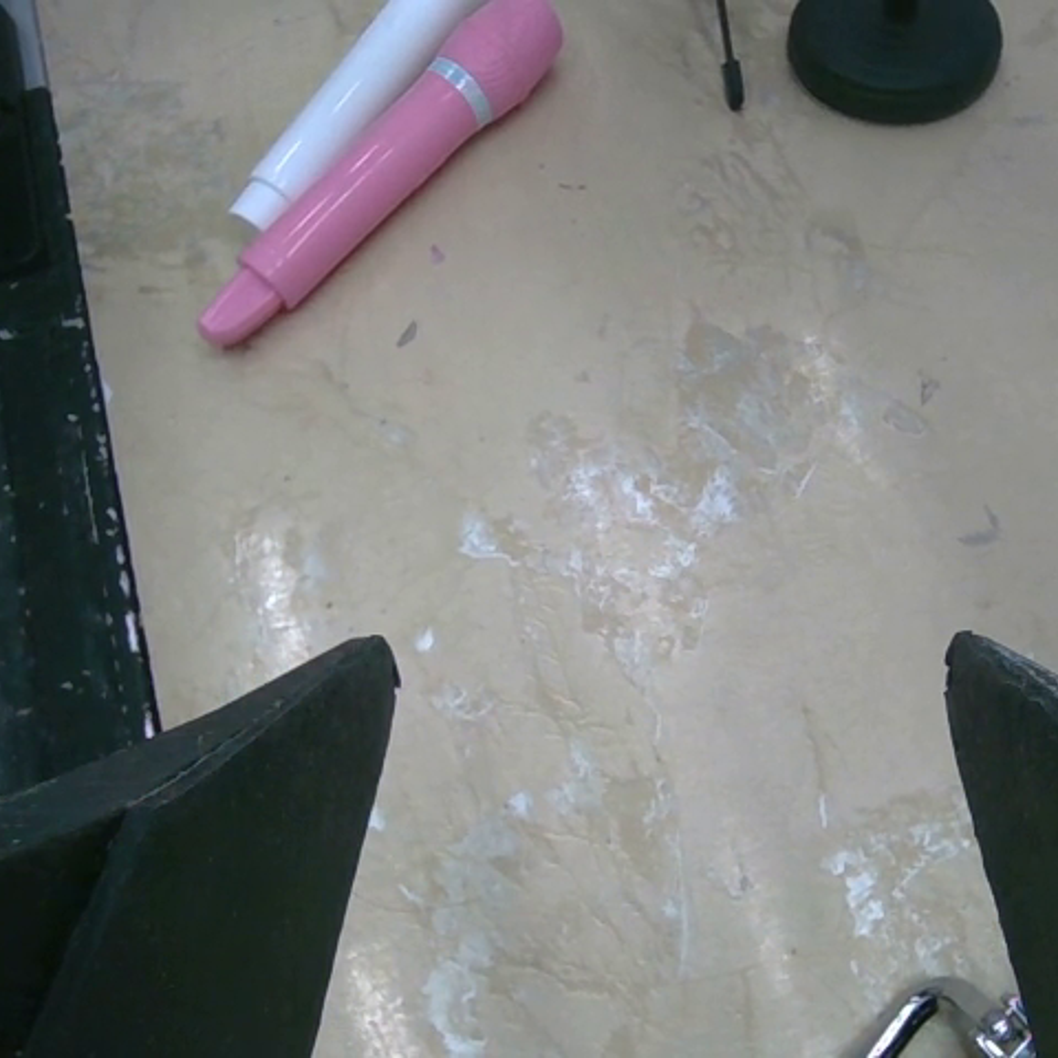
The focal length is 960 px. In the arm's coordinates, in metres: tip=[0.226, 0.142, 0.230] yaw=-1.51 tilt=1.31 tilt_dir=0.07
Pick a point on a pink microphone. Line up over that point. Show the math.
Pink microphone: at (479, 82)
Going straight down, the gripper lands at: (695, 905)
Offset right in the picture ~ -0.099 m
Offset up in the picture ~ 0.368 m
Picture right, in the arm's axes = (cos(yaw), sin(yaw)) = (cos(-1.51), sin(-1.51)) = (0.061, -0.998)
Picture up, in the arm's axes = (-sin(yaw), cos(yaw)) = (0.998, 0.061)
Move = offset right * picture right + offset up * picture up = -0.099 * (0.061, -0.998) + 0.368 * (0.998, 0.061) = (0.361, 0.121) m
Target = tip + move = (0.226, 0.142) + (0.361, 0.121) = (0.587, 0.263) m
Distance to move = sqrt(0.361**2 + 0.121**2) = 0.381 m
Lined up before moving (within 0.02 m)? 0.381 >= 0.02, so no
